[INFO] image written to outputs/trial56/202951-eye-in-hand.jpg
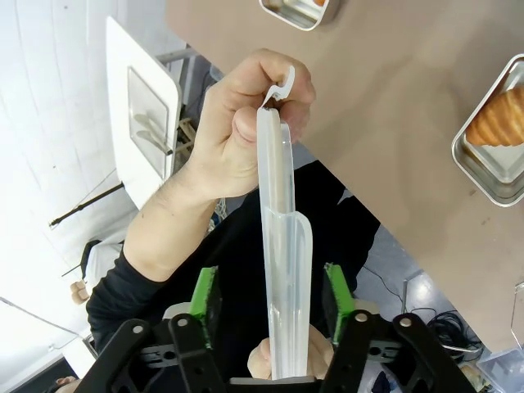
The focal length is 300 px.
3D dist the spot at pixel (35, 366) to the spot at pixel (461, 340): 530.4cm
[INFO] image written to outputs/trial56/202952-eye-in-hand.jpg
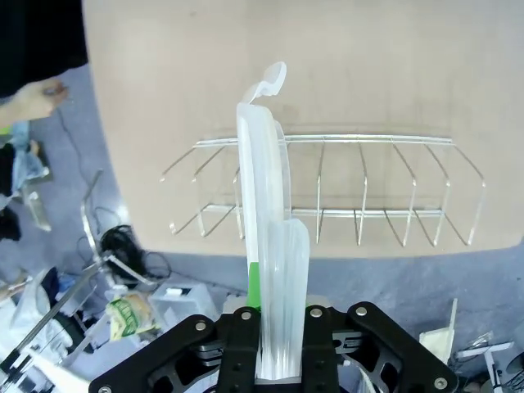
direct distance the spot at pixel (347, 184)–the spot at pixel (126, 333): 178.8cm
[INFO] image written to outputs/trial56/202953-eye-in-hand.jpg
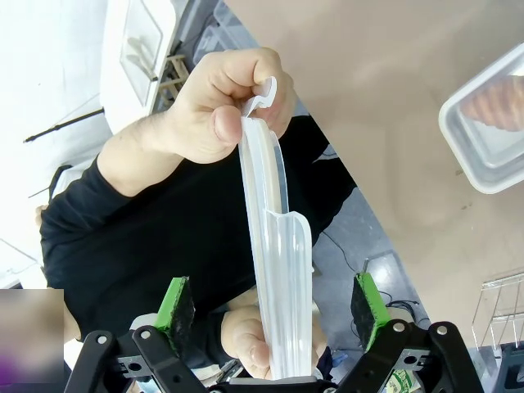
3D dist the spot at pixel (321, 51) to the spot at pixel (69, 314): 63.7cm
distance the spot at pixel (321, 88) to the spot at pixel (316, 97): 1.9cm
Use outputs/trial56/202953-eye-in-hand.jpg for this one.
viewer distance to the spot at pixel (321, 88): 49.8cm
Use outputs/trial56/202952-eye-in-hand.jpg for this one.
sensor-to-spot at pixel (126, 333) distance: 158.3cm
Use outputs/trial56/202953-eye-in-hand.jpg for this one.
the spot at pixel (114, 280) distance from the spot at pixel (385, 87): 53.9cm
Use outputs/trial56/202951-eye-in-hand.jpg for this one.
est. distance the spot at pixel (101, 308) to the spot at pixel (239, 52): 57.9cm
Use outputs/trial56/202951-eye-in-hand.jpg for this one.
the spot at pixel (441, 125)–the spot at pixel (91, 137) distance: 196.8cm
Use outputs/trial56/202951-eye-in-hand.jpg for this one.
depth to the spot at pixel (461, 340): 150.2cm
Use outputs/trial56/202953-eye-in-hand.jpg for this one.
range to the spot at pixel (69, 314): 41.9cm
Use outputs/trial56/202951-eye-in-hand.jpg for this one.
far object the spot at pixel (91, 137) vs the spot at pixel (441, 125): the spot at pixel (91, 137)
